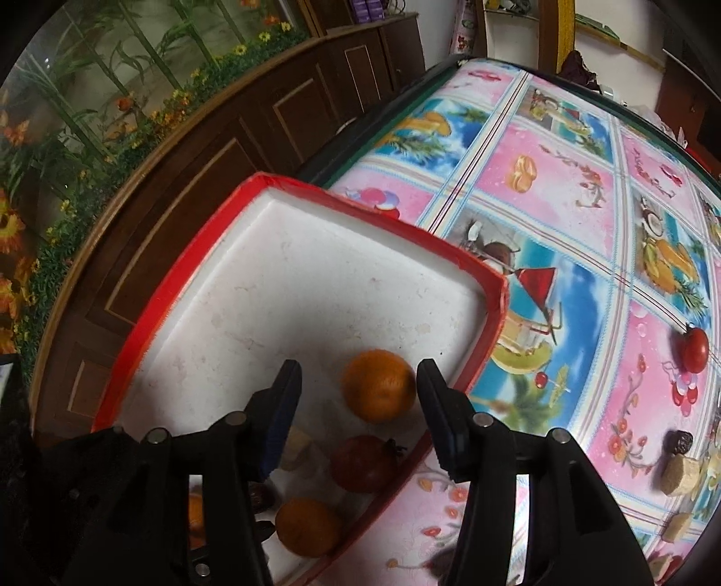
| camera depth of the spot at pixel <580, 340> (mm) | 129 |
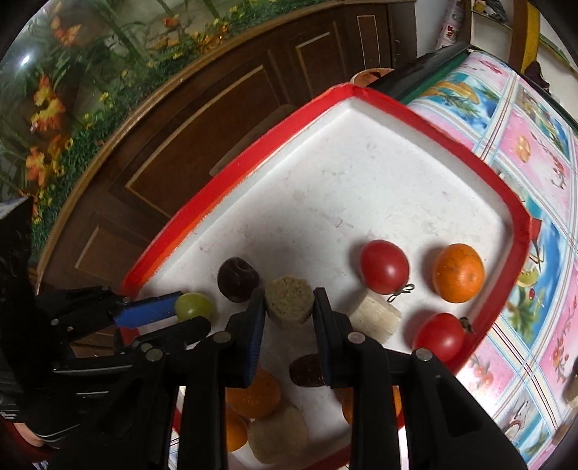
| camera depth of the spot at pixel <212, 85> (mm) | 620 |
